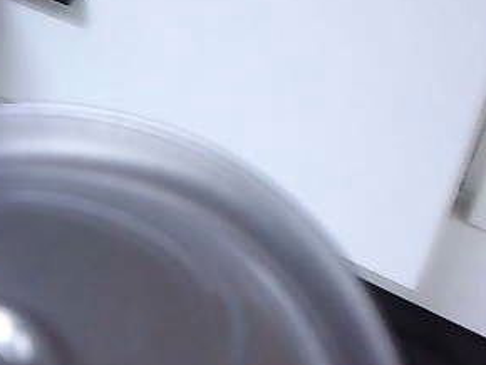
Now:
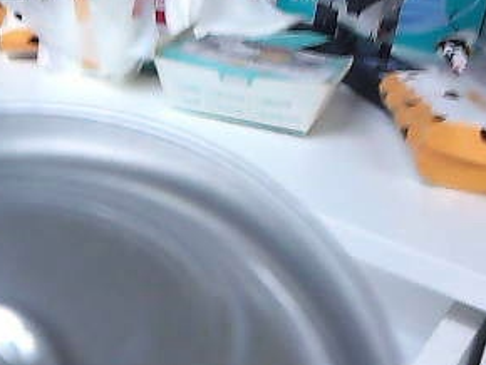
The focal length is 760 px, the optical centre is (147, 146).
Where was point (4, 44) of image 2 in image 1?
out of view
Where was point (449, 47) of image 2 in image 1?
out of view
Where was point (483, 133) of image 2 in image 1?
out of view
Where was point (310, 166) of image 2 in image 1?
out of view
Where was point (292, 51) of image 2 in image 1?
out of view
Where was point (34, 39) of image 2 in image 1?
out of view
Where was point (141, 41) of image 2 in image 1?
out of view
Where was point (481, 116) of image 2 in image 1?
out of view
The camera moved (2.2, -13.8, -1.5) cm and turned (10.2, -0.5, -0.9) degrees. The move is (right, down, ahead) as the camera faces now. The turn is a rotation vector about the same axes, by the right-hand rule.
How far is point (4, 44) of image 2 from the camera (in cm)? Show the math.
In image 1: out of view, so can't triangulate
Depth by eye ≈ 63.7 cm
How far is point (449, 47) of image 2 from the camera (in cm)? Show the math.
In image 1: out of view, so can't triangulate
Depth by eye ≈ 64.0 cm
